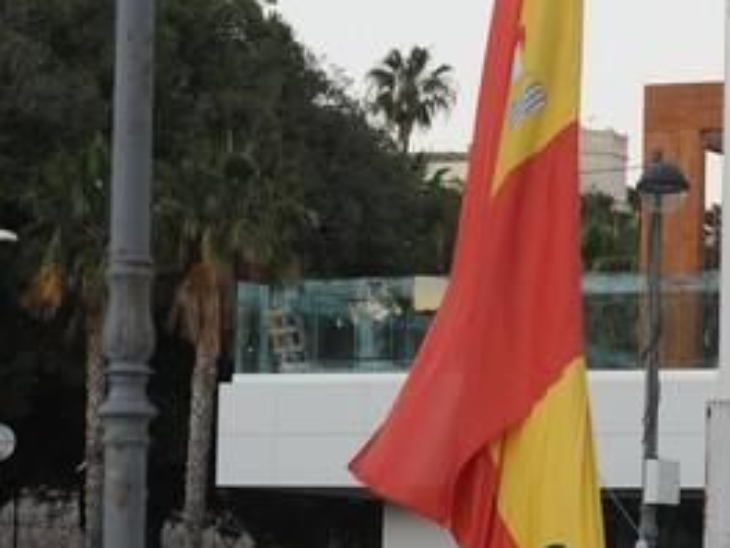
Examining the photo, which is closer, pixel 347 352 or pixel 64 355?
pixel 347 352

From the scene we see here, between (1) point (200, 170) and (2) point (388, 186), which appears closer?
(1) point (200, 170)

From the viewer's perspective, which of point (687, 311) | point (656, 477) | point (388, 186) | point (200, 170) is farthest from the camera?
point (388, 186)

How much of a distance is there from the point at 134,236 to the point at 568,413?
27.8 feet

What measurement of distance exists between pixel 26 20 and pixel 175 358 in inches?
289

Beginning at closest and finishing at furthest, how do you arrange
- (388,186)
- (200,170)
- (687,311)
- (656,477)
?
(656,477)
(687,311)
(200,170)
(388,186)

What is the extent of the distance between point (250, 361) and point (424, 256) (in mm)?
20964

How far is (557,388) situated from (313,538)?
4850cm

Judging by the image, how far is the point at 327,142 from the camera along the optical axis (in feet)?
230

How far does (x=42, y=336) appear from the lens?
6350cm

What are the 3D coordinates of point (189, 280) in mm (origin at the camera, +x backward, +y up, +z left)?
(-59438, -126, 3146)

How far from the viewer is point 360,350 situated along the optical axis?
50.1 metres

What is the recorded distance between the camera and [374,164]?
71058mm

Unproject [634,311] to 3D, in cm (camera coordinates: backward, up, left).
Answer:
(-4703, -53, -385)

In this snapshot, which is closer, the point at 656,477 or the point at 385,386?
the point at 656,477

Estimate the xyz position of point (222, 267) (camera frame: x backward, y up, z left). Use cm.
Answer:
(-5844, 12, 251)

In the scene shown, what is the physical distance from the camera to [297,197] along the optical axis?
60721mm

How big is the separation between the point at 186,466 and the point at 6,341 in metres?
4.17

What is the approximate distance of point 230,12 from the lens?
2667 inches

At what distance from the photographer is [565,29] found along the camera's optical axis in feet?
75.8

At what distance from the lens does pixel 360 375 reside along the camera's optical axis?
5004cm

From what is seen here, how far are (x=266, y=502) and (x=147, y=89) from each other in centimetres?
5511

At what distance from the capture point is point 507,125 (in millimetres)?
22750
